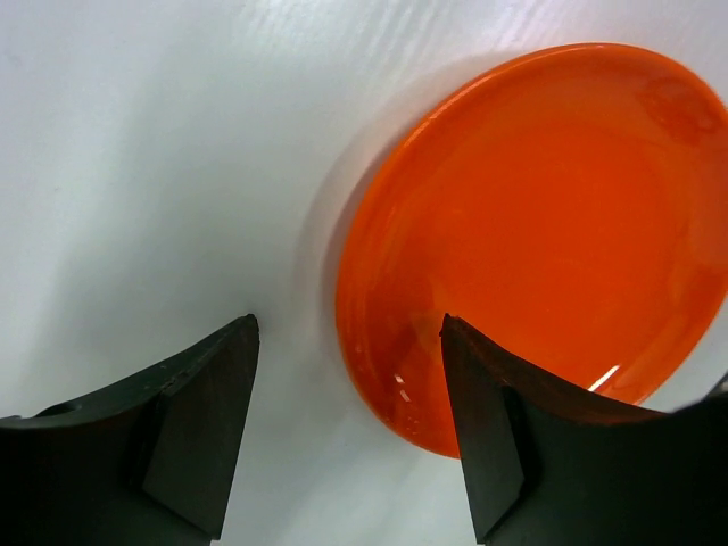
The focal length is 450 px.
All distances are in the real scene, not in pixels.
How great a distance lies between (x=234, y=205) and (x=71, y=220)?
0.046 meters

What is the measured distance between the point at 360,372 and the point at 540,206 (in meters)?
0.083

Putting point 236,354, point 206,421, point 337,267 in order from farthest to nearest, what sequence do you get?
point 337,267
point 236,354
point 206,421

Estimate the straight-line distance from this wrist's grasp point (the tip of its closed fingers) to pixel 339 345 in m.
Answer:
0.007

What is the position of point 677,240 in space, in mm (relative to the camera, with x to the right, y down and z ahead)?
(117, -12, 167)

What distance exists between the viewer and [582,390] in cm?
8.6

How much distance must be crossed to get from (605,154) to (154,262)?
150 mm

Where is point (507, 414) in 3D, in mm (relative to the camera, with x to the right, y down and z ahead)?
(25, 26, 81)

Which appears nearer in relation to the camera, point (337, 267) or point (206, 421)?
point (206, 421)

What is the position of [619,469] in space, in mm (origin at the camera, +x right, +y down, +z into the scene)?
(28, 22, 49)

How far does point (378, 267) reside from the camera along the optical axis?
5.63 inches

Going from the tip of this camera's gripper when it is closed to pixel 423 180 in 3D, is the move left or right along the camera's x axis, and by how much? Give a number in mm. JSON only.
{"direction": "right", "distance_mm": 24}

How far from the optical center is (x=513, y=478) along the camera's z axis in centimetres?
7.9

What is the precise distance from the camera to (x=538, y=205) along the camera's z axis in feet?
0.497

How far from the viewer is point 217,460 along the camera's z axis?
111 millimetres

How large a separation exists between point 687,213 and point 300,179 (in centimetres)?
14.0

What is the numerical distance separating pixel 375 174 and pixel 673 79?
0.312 feet

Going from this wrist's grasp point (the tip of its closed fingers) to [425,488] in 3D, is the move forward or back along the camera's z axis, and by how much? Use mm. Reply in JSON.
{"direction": "forward", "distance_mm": 49}

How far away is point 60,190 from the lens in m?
0.122

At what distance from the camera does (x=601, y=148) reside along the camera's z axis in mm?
147

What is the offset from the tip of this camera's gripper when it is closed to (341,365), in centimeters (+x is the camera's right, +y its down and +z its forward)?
(-0.3, 1.5, 1.5)

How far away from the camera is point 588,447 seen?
0.052 metres

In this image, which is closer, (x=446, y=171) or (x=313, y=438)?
(x=446, y=171)

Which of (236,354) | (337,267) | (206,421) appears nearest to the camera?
(206,421)

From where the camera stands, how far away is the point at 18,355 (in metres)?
0.138

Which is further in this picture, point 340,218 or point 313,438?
point 313,438

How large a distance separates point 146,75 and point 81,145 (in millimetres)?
26
